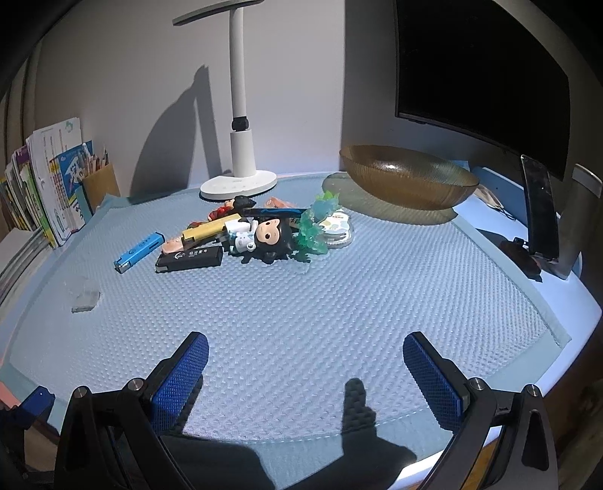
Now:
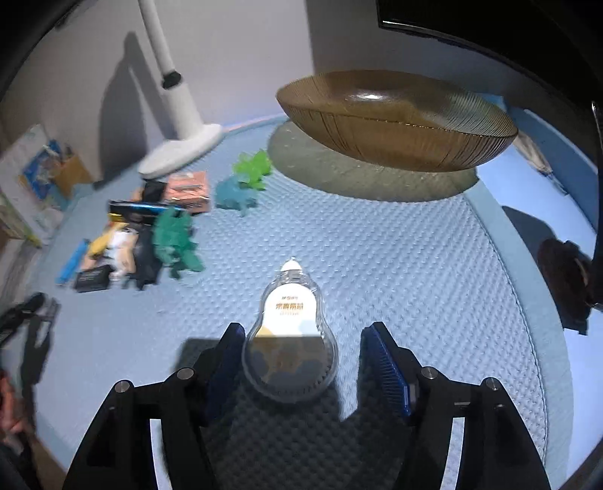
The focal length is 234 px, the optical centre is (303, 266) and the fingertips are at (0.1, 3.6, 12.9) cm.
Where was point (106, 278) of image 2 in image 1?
[218, 256]
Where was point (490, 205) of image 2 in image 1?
[469, 227]
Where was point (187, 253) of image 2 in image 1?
[317, 239]
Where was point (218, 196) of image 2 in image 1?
[315, 211]
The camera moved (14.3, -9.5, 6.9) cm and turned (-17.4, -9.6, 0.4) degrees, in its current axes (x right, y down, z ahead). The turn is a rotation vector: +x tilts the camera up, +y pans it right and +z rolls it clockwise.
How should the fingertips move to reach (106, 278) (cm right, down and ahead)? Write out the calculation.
Match in image 1: (218, 256)
Lens distortion: too large to triangulate
Depth ≈ 16.9 cm
Right of the camera ≈ -19.5 cm
Down from the camera ≈ 1.2 cm
Offset = (right, down, depth) − fingertips = (-19.5, 1.2, 16.9) − (0.1, 3.6, 12.9) = (-19.6, -2.4, 4.0) cm
Between the fingers? no
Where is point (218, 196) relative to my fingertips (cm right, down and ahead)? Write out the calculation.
Match in image 1: (315, 211)
Lens distortion: small
Corrected for the turn = (315, 211) rotated by (17.4, 9.6, -0.4) degrees = (359, 124)
Parallax in x = 359 − 218 = 141 px
Pixels from centre = 359 − 303 = 56 px
Depth = (focal length × move right − pixels from centre × move ahead) / parallax = (234 × 14.3 − 56 × 6.9) / 141 = (3346.2 − 386.4) / 141 = 2959.8 / 141 = 21.0 cm
Right of the camera ≈ -8.3 cm
Down from the camera ≈ -6.7 cm
Offset = (right, down, depth) − fingertips = (-8.3, -6.7, 21.0) − (0.1, 3.6, 12.9) = (-8.4, -10.3, 8.1) cm
Between the fingers? no
